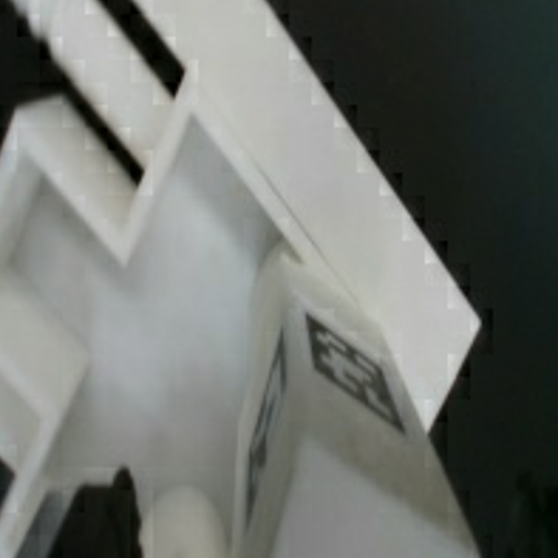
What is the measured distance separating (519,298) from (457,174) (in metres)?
0.04

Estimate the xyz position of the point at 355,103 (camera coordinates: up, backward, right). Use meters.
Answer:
(0.033, -0.149, 0.026)

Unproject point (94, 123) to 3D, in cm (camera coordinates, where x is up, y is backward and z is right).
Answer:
(2.8, -14.8, -6.0)

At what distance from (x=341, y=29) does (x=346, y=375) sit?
3.09 inches

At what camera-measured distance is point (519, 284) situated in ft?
0.53

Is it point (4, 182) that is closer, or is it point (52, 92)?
point (4, 182)

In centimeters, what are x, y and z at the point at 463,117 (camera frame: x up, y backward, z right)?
(3.1, -15.2, 6.3)

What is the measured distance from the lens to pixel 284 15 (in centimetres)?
14.3

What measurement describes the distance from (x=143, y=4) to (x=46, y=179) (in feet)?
0.18

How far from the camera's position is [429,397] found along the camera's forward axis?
0.446 ft

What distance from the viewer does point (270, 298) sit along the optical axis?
0.406 feet

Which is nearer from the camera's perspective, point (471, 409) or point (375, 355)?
point (375, 355)

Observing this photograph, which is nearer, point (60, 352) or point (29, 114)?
point (29, 114)

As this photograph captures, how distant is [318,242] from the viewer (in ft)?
0.42

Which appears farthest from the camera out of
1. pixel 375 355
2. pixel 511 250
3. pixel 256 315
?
pixel 511 250

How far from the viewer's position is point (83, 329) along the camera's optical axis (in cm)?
15.5

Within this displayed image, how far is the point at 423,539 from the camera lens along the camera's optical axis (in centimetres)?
6.7

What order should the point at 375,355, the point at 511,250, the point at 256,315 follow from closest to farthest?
the point at 375,355 → the point at 256,315 → the point at 511,250

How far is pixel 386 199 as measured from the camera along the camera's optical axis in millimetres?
125

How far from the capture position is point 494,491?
17.6 cm

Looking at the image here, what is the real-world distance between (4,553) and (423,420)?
0.13m

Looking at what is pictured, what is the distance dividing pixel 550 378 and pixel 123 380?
15.9 cm

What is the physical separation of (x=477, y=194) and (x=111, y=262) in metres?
0.13
